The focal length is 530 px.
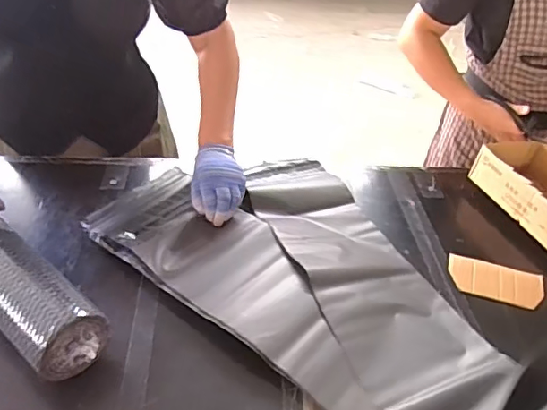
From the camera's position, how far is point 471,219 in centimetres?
106.4

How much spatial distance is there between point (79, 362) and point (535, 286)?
0.720 m

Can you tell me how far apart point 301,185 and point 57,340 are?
1.704 ft

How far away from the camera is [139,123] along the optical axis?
115.7cm

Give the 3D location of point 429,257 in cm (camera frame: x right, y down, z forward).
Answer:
(27.4, 9.2, 91.0)

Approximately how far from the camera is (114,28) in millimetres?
1004

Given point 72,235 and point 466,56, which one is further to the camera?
point 466,56

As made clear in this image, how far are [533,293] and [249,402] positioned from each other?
51.4 cm

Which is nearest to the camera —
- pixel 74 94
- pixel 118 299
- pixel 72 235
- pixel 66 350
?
pixel 66 350

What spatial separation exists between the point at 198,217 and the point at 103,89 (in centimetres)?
35.1

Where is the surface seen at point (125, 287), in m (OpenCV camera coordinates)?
(-0.221, 0.125, 0.812)

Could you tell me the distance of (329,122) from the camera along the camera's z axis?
292.9 cm

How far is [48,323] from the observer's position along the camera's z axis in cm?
65.4

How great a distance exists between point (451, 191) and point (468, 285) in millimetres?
279

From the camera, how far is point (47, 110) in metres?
1.031

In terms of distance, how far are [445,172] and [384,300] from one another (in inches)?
16.45

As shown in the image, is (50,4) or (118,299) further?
(50,4)

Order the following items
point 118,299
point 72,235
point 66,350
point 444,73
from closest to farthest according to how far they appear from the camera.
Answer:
point 66,350, point 118,299, point 72,235, point 444,73

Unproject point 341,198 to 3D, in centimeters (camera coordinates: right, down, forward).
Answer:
(13.4, -1.3, 102.2)

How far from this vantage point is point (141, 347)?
2.400 feet

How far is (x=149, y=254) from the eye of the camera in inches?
32.71

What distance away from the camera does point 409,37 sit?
47.87 inches

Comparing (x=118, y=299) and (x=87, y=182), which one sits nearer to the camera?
(x=118, y=299)
